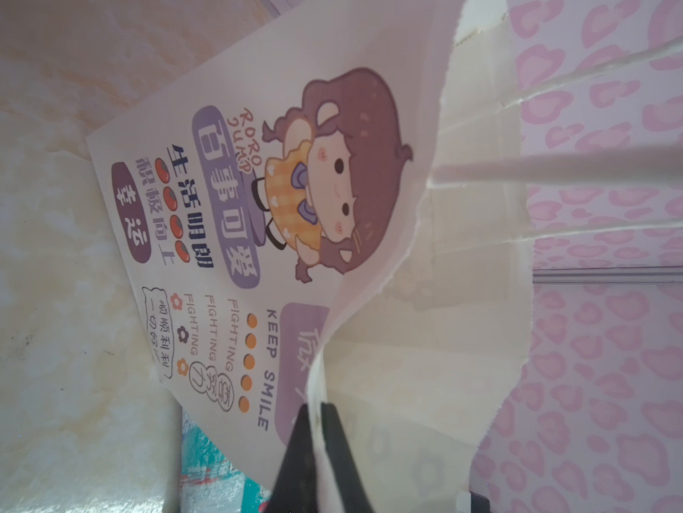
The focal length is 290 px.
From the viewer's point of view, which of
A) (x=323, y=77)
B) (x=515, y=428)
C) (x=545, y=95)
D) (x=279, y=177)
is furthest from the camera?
(x=515, y=428)

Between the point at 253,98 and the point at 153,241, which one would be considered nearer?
the point at 253,98

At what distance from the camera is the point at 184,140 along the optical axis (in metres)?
0.147

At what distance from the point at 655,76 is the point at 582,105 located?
0.068 m

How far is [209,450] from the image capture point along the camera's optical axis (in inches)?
9.95

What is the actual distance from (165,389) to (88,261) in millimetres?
124

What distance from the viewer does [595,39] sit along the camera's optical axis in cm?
37.8

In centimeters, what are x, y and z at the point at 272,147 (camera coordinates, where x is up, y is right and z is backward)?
(4.2, -2.9, -11.5)

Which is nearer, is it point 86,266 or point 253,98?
point 253,98

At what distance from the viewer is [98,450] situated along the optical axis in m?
0.216

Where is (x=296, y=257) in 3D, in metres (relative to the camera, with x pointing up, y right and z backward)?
(0.000, -0.019, -0.119)

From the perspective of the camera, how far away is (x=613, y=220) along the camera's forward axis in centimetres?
64.6

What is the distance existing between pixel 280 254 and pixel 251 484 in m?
0.270

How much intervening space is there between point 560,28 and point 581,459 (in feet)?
2.735

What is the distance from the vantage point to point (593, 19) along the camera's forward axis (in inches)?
14.18

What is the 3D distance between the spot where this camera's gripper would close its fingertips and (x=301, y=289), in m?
0.046

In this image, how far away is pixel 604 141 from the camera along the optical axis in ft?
1.621

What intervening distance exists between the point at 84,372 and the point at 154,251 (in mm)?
117

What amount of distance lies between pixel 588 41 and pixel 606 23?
0.066 ft

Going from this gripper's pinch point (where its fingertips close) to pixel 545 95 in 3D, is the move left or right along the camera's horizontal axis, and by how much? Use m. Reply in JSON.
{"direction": "right", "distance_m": 0.304}

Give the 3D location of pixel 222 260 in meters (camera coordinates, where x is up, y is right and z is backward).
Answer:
(-0.002, -0.065, -0.151)

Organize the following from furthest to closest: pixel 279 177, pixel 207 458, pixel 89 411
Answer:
pixel 207 458 → pixel 89 411 → pixel 279 177

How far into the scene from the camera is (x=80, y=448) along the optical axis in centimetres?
20.8

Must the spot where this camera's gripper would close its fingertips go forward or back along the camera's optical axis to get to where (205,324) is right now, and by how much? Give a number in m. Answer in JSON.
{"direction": "forward", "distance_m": 0.081}

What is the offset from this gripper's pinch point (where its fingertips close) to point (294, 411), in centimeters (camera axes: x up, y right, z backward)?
(-1.9, -1.4, -4.4)

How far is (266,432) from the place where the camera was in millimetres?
154

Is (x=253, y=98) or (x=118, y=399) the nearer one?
(x=253, y=98)
